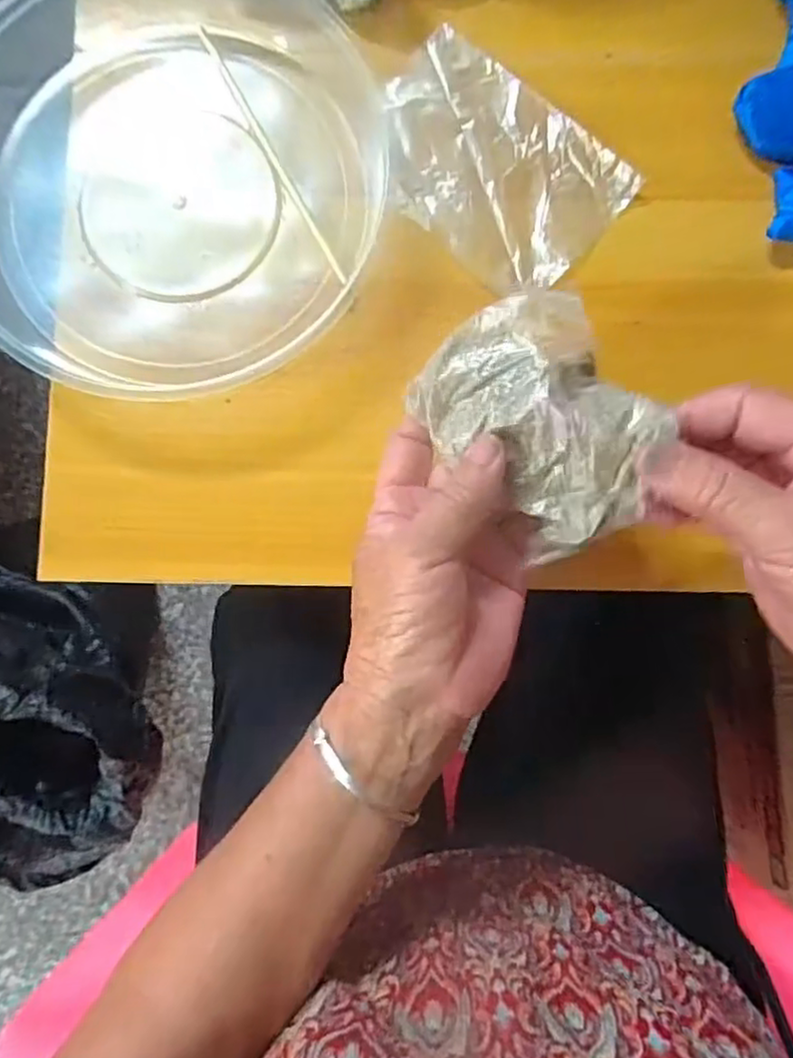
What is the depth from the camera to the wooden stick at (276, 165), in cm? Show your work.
Opposite edges: (198, 27), (346, 287)
Actual size parallel to the image plane ≈ 16.4 cm
Size in pixels = √((346 - 198)² + (287 - 27)²) = 299 px
Focal length ≈ 680 px
Depth = focal length × actual size / size in pixels = 680 × 16.4 / 299 = 37.3 cm
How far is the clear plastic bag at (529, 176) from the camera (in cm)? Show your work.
Opposite edges: (386, 83), (585, 255)
Actual size parallel to the image plane ≈ 14.4 cm
Size in pixels = √((585 - 386)² + (255 - 83)²) = 263 px
Depth = focal length × actual size / size in pixels = 680 × 14.4 / 263 = 37.2 cm
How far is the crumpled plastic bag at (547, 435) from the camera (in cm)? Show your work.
Opposite edges: (464, 323), (630, 526)
Actual size parallel to the image plane ≈ 10.8 cm
Size in pixels = √((630 - 464)² + (526 - 323)²) = 262 px
Depth = focal length × actual size / size in pixels = 680 × 10.8 / 262 = 28.0 cm
